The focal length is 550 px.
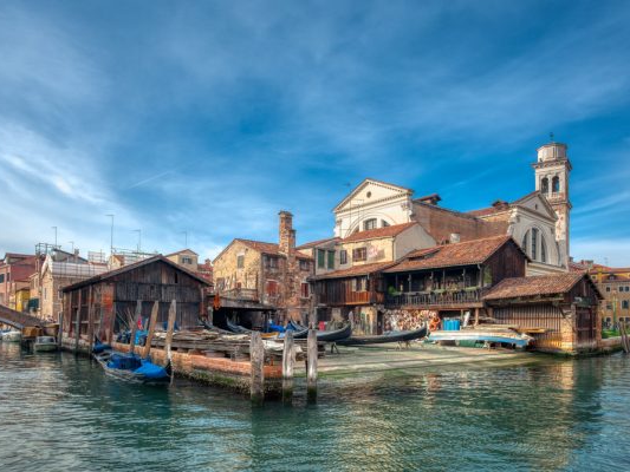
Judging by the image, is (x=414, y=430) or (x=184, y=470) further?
(x=414, y=430)

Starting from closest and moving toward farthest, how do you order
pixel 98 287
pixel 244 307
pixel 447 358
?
pixel 447 358 < pixel 98 287 < pixel 244 307

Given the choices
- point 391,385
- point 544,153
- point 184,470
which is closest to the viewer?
point 184,470

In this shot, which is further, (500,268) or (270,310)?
(270,310)

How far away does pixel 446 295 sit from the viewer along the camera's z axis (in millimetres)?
36538

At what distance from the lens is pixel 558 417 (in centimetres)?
1433

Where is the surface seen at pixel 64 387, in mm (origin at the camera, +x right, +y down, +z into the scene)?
(-9277, 5639, 20896)

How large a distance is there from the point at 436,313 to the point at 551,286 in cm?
860

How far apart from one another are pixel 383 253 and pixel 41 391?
27860 mm

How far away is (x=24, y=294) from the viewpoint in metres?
70.4

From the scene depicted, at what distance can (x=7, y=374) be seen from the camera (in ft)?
83.7

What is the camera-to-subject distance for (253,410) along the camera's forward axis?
599 inches

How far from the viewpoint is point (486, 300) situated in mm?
33717

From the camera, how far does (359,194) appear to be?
54.1 meters

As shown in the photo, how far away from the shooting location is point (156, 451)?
1143cm

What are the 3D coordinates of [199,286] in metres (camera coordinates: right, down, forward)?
(-7.43, 3.24, 35.93)

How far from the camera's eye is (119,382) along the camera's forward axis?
21.5 metres

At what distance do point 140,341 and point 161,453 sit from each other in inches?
703

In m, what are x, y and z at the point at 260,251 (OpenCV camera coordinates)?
(-4.54, 1.35, 46.64)

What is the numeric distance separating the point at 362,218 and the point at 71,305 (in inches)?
1044

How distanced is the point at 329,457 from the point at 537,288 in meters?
24.2

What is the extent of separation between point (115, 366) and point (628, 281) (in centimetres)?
7318

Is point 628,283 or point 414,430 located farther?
point 628,283
